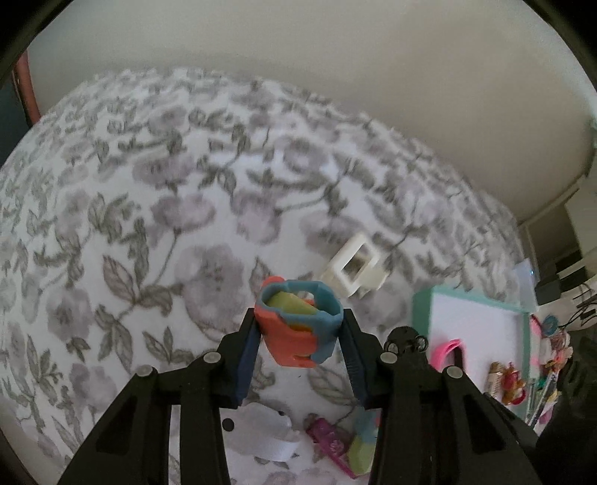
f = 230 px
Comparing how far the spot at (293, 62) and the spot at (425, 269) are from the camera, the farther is the spot at (293, 62).
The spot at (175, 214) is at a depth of 0.20 meters.
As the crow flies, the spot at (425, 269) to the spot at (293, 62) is 0.43 meters.
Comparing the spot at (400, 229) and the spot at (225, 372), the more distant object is the spot at (400, 229).
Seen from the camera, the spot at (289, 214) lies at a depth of 0.23 meters.
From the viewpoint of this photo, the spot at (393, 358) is 0.08 meters away.
